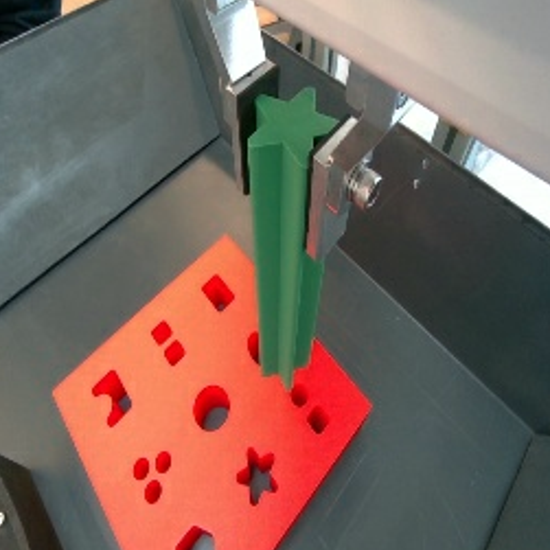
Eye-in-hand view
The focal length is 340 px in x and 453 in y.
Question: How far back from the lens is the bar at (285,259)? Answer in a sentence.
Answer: Relative to the camera, the bar at (285,259) sits at a depth of 0.160 metres.

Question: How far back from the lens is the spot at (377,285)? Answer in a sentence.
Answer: Relative to the camera, the spot at (377,285) sits at a depth of 0.458 metres.

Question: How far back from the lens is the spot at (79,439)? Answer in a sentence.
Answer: Relative to the camera, the spot at (79,439) sits at a depth of 0.323 metres.

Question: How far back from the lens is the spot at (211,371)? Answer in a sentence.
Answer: Relative to the camera, the spot at (211,371) sits at a depth of 0.355 metres.

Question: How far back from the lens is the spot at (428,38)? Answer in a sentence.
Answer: Relative to the camera, the spot at (428,38) sits at a depth of 0.067 metres.

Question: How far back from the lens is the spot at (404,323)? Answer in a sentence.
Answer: Relative to the camera, the spot at (404,323) sits at a depth of 0.435 metres.

